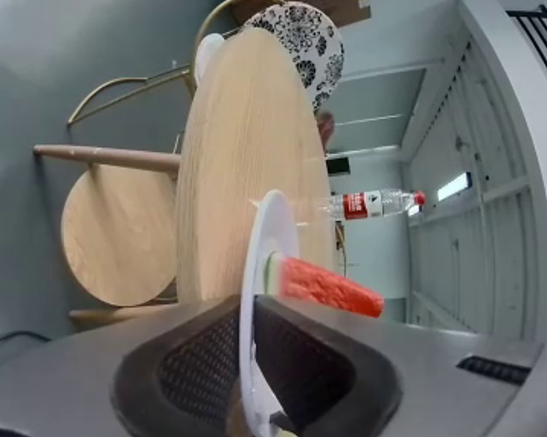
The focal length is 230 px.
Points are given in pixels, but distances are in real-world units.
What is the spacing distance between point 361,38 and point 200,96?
117.07 inches

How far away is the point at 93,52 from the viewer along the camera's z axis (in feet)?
1.714

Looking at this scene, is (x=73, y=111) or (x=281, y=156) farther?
(x=73, y=111)

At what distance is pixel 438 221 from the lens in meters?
3.744

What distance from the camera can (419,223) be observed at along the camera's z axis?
4404 millimetres

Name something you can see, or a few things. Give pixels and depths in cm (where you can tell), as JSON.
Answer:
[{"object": "plate", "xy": [262, 238]}, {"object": "slice", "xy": [328, 287], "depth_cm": 13.1}]

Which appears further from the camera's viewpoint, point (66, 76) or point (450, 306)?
point (450, 306)

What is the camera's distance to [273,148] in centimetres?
18.9

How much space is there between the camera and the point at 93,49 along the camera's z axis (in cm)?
52.0

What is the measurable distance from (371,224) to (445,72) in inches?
126.14

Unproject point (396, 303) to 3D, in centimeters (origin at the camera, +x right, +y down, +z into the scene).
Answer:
(253.1, 179.3, 446.5)

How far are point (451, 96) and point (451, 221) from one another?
1.894 meters

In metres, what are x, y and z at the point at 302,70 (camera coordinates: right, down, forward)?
(0.107, -0.494, 0.678)

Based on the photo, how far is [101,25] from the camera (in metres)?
0.522

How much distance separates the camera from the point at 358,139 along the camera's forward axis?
4.672 metres

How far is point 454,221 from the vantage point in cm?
314.4

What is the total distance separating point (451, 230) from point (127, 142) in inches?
167.57

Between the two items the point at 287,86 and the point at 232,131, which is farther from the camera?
the point at 287,86
